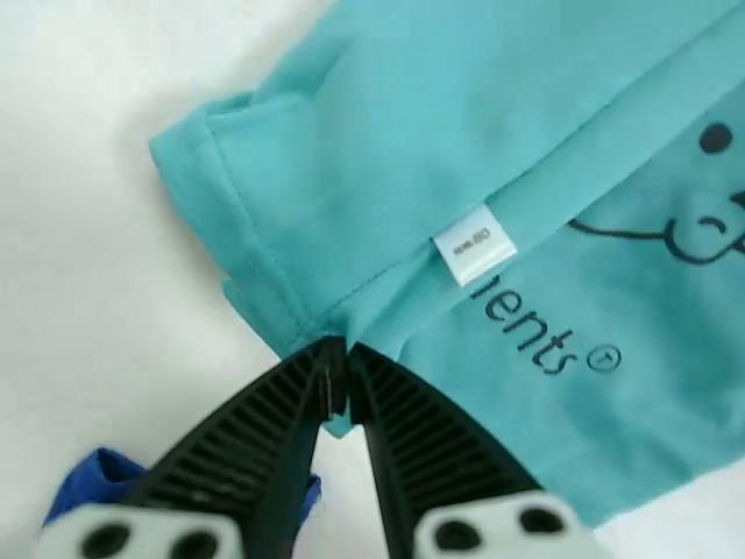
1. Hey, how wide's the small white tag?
19 millimeters.
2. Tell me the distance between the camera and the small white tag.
153 millimeters.
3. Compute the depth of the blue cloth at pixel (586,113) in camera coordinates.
147 millimeters.
